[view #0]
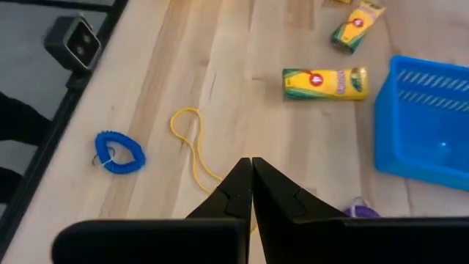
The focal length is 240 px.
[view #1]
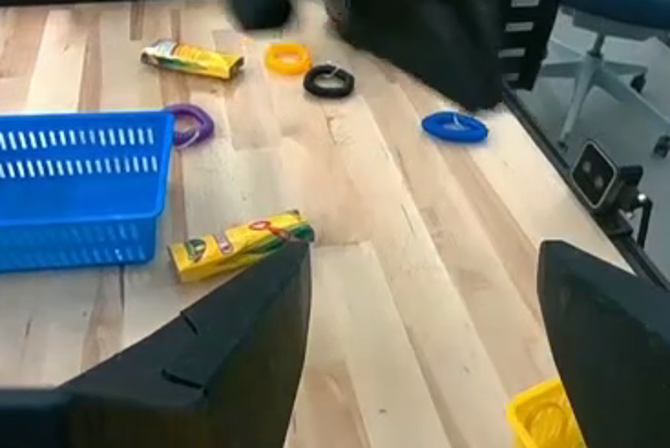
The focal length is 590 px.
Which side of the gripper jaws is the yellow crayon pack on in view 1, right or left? Left.
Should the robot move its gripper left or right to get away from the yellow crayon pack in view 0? Left.
